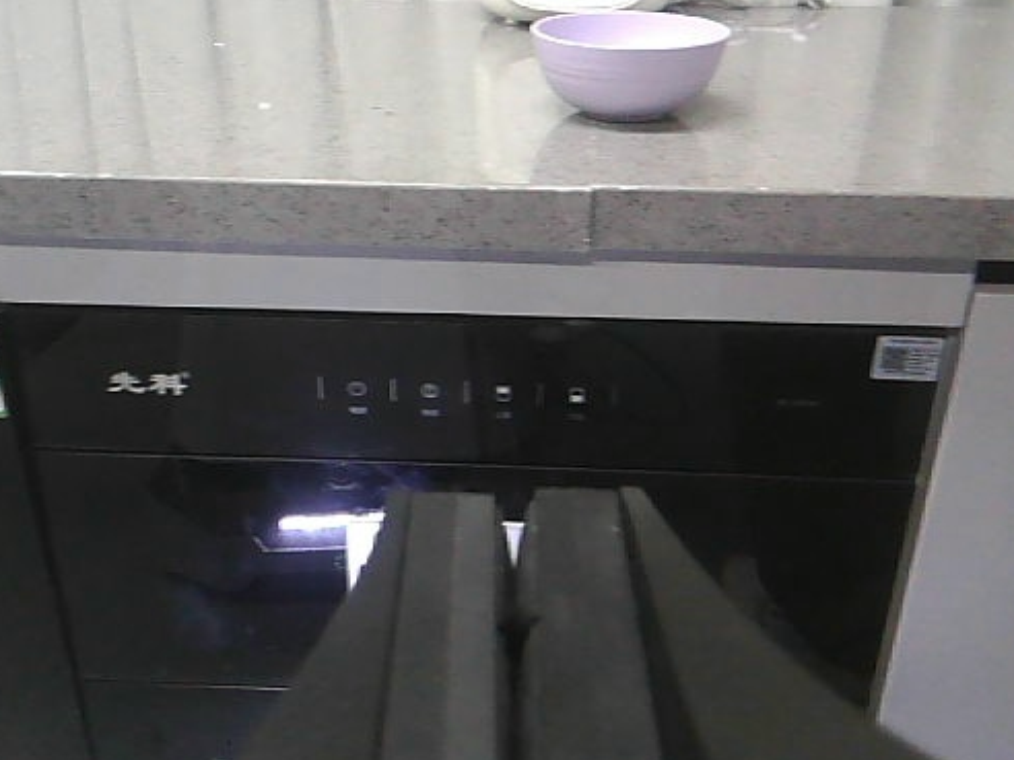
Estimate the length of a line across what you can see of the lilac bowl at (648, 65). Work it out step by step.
Physical size ≈ 11.7 cm
Edges: (541, 65), (718, 65)
Size in pixels = 718 − 541 = 177 px
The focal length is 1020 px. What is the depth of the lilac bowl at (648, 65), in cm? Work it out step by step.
Depth = focal length × physical size ÷ size in pixels = 1020 × 11.7 ÷ 177 = 67.4 cm
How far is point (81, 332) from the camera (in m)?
0.653
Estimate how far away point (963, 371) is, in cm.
62.0
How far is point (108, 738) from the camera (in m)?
0.795
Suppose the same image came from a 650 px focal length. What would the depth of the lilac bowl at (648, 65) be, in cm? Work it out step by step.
Depth = focal length × physical size ÷ size in pixels = 650 × 11.7 ÷ 177 = 43.0 cm
